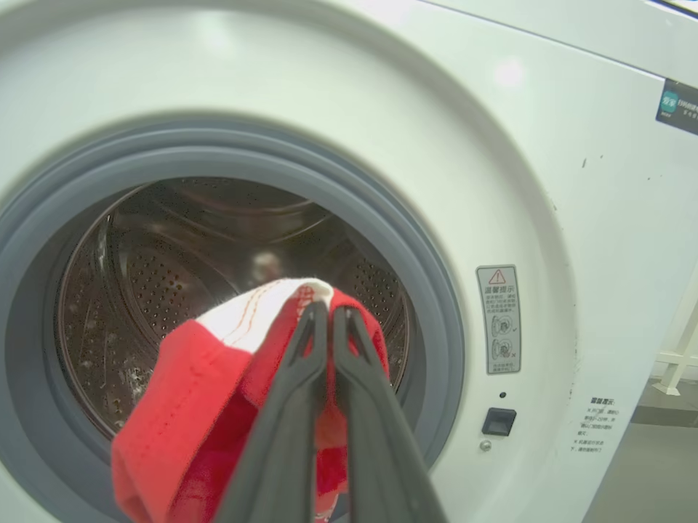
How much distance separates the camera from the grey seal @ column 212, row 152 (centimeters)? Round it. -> About 17 centimeters
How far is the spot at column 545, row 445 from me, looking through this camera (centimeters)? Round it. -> About 25 centimeters
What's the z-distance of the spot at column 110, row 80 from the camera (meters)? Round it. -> About 0.16 meters
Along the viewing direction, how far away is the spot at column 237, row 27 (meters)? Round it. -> About 0.16 meters
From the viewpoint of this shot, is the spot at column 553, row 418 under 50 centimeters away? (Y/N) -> Y
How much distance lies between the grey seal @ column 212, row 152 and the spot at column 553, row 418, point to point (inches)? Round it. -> About 11 inches
